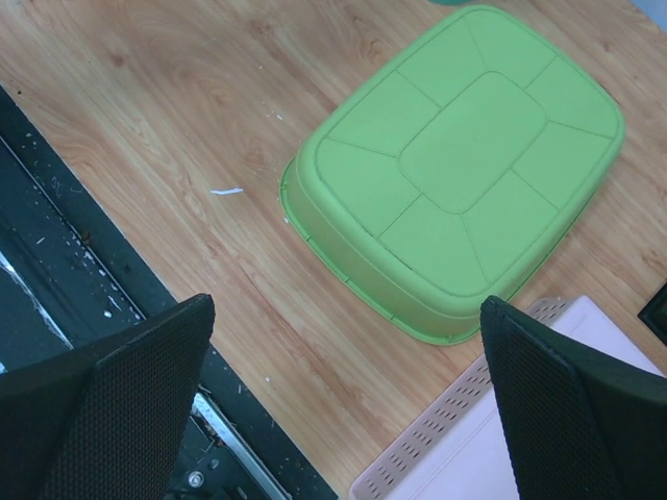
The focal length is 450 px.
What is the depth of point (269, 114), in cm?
51.3
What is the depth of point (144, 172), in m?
0.479
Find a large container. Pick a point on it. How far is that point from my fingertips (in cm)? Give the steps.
Where the fingertips would meet: pixel (345, 306), depth ~ 14.9 cm
Large container: pixel (443, 177), depth ~ 42.5 cm
Forward = object depth - fingertip depth = 42.5 - 14.9 = 27.6 cm
Right of the fingertips ~ 8.1 cm
Down from the fingertips ~ -8.6 cm
Distance = sqrt(forward**2 + right**2 + down**2) = sqrt(27.6**2 + 8.1**2 + (-8.6)**2) = 30.0 cm
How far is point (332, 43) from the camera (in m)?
0.547
